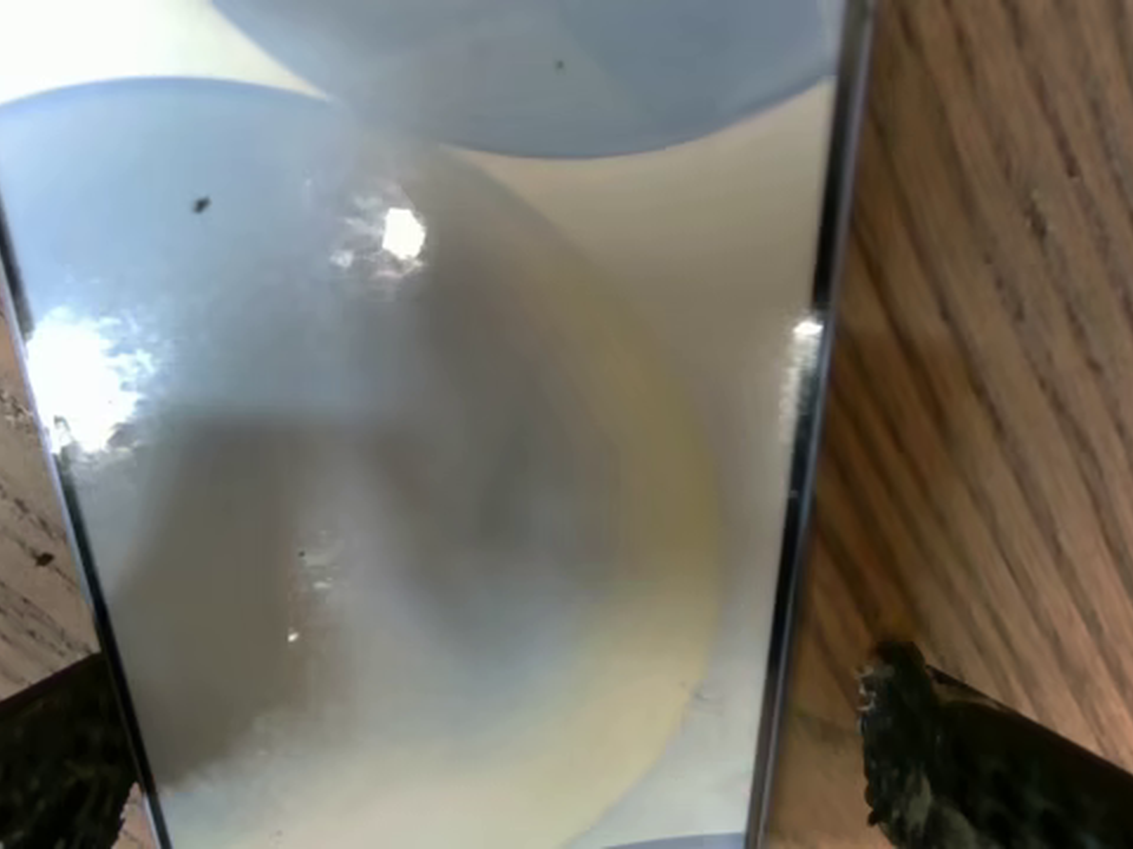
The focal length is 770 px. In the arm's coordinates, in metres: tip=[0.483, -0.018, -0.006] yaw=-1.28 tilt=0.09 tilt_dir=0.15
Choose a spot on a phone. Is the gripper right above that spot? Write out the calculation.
Phone: at (416, 237)
Going straight down, the gripper lands at: (509, 696)
Offset right in the image ≈ -0.009 m
Offset up in the image ≈ 0.056 m
Image right, in the arm's axes = (cos(yaw), sin(yaw)) = (cos(-1.28), sin(-1.28)) = (0.287, -0.958)
Image up, in the arm's axes = (-sin(yaw), cos(yaw)) = (0.958, 0.287)
Move = offset right × image right + offset up × image up = -0.009 × (0.287, -0.958) + 0.056 × (0.958, 0.287) = (0.051, 0.025) m
Target = tip + move = (0.483, -0.018) + (0.051, 0.025) = (0.534, 0.007) m
Length of the move = √(0.051² + 0.025²) = 0.057 m
Lined up (within 0.02 m)? 0.057 ≥ 0.02, so no
